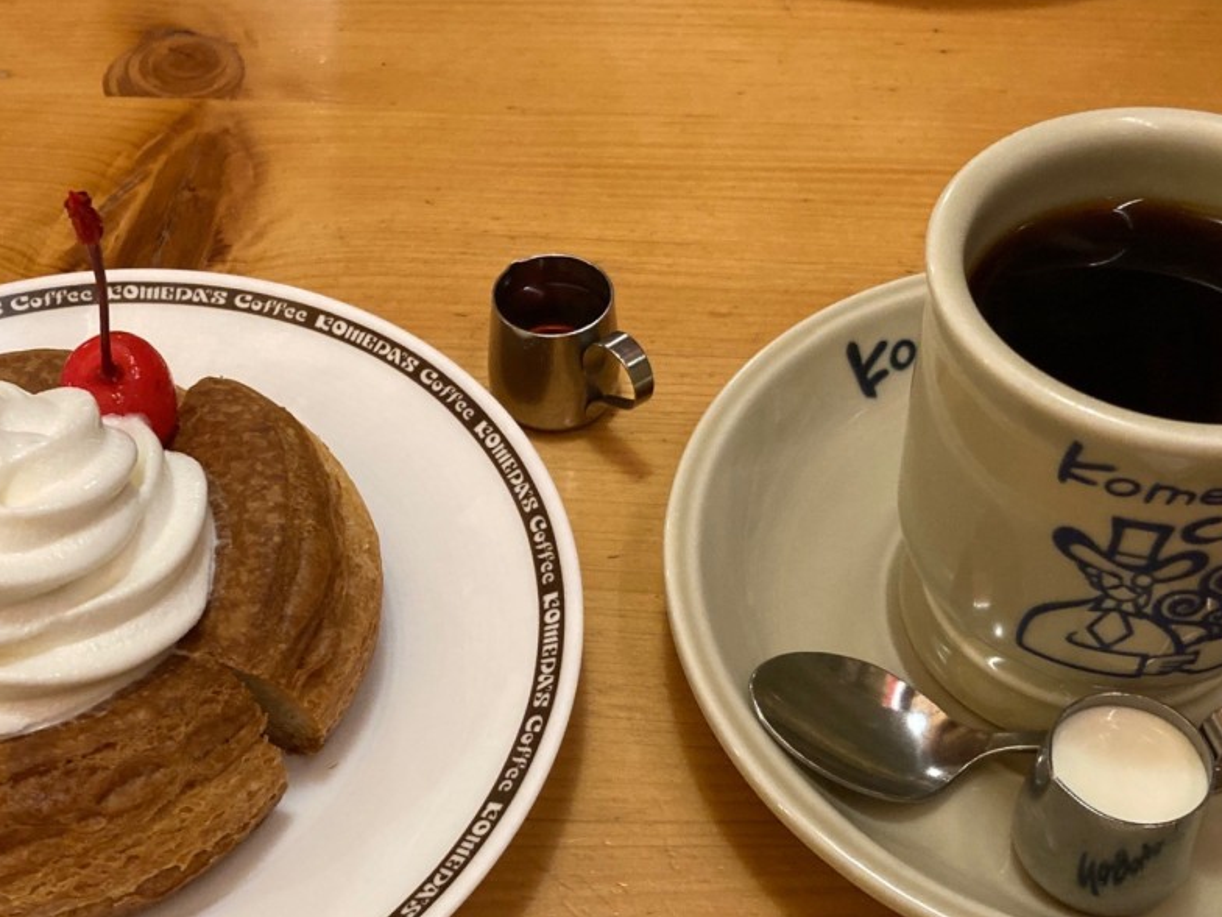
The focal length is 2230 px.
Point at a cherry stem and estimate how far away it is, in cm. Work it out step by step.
Pixel: (97, 262)
Edge pixels: (80, 189), (113, 381)
Size in pixels = √((113 - 80)² + (381 - 189)²) = 195 px
Real size ≈ 4.0 cm
Depth = focal length × real size / size in pixels = 2230 × 4.0 / 195 = 45.7 cm
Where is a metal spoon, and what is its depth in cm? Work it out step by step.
Pixel: (870, 725)
Edge pixels: (748, 688), (1032, 755)
Size in pixels = √((1032 - 748)² + (755 - 688)²) = 292 px
Real size ≈ 5.7 cm
Depth = focal length × real size / size in pixels = 2230 × 5.7 / 292 = 43.5 cm
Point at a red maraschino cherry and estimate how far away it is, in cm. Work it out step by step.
Pixel: (119, 353)
Edge pixels: (67, 197), (162, 442)
Size in pixels = √((162 - 67)² + (442 - 197)²) = 263 px
Real size ≈ 5.6 cm
Depth = focal length × real size / size in pixels = 2230 × 5.6 / 263 = 47.5 cm
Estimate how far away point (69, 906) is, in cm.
42.1
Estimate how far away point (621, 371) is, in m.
0.52
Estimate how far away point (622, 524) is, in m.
0.50
